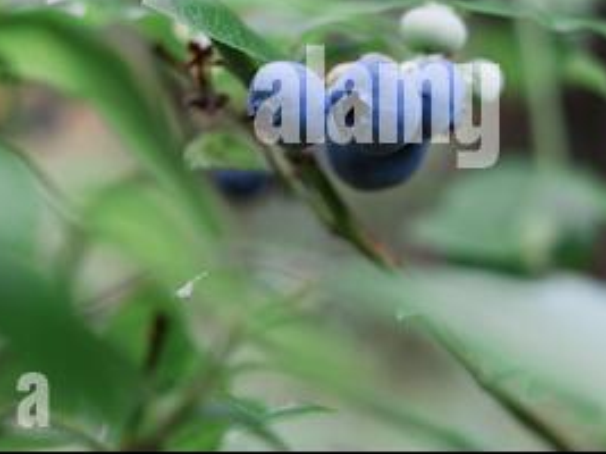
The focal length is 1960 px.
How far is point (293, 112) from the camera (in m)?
0.29
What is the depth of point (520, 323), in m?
0.18
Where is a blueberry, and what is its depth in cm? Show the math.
Position in the image: (373, 164)
Opposite edges: (330, 164), (421, 164)
Apparent size = 421 - 330 = 91 px
Actual size ~ 1.4 cm
Depth = focal length * actual size / apparent size = 1960 * 1.4 / 91 = 30.2 cm
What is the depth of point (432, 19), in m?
0.32
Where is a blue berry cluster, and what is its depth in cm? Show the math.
Position in the image: (362, 112)
Opposite edges: (248, 110), (459, 116)
Apparent size = sqrt((459 - 248)**2 + (116 - 110)**2) = 211 px
Actual size ~ 3.2 cm
Depth = focal length * actual size / apparent size = 1960 * 3.2 / 211 = 29.7 cm
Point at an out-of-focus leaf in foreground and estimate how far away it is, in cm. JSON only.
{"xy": [89, 82], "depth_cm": 24.2}
